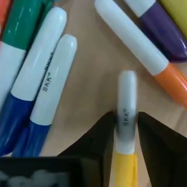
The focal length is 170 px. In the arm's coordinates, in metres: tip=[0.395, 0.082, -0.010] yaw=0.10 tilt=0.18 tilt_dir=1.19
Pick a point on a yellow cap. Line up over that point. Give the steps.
Yellow cap: at (124, 169)
Spot straight below the gripper: (129, 122)
Offset right in the picture ≈ -0.003 m
Offset up in the picture ≈ -0.030 m
Picture right, in the arm's axes = (cos(yaw), sin(yaw)) = (cos(0.10), sin(0.10)) = (0.995, 0.100)
Picture up, in the arm's axes = (-sin(yaw), cos(yaw)) = (-0.100, 0.995)
Move = offset right × picture right + offset up × picture up = -0.003 × (0.995, 0.100) + (-0.030) × (-0.100, 0.995) = (0.000, -0.030) m
Target = tip + move = (0.395, 0.082) + (0.000, -0.030) = (0.395, 0.052) m
Length of the move = √(0.000² + (-0.030)²) = 0.030 m
Lined up before moving (within 0.02 m)? 0.030 ≥ 0.02, so no
